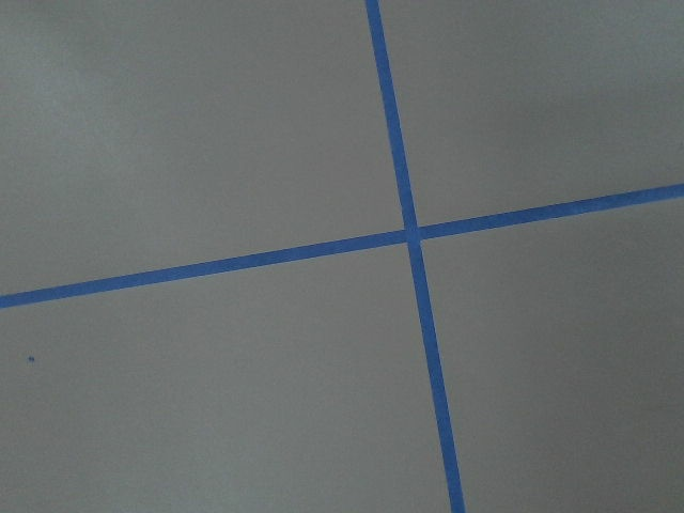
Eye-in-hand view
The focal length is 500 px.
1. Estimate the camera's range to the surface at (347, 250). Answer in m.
0.379 metres
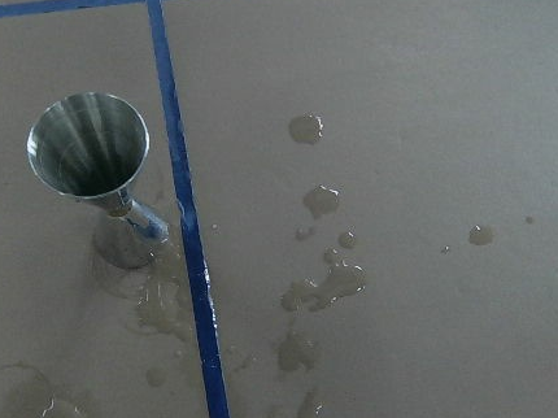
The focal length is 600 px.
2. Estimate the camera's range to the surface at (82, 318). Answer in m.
0.331 metres
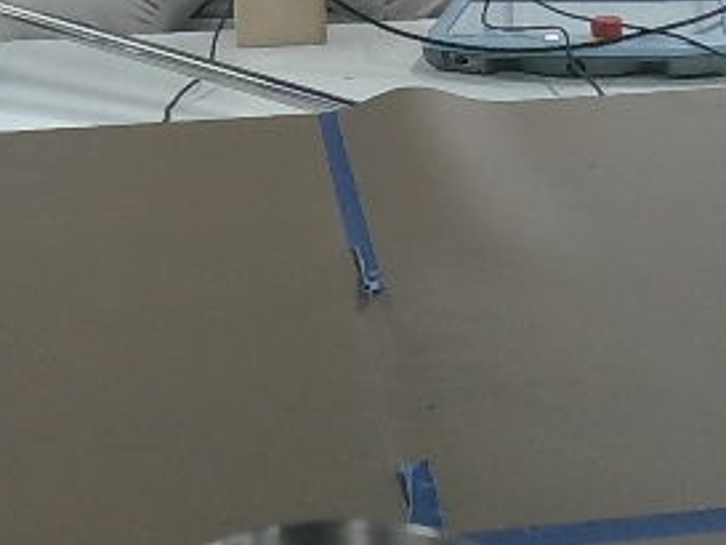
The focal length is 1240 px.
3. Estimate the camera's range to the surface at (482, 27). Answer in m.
1.183 metres
